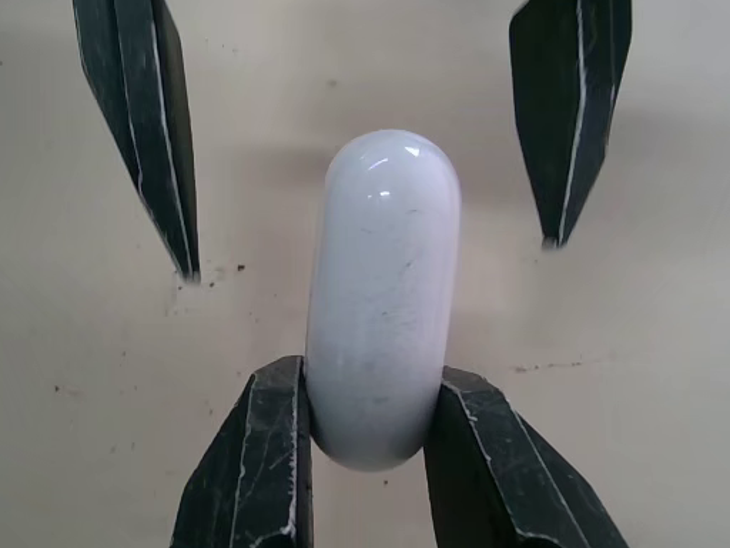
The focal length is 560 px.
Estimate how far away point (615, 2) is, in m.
0.101
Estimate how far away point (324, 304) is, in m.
0.081
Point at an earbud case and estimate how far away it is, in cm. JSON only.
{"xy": [382, 287], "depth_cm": 7.7}
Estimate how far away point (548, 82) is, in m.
0.110
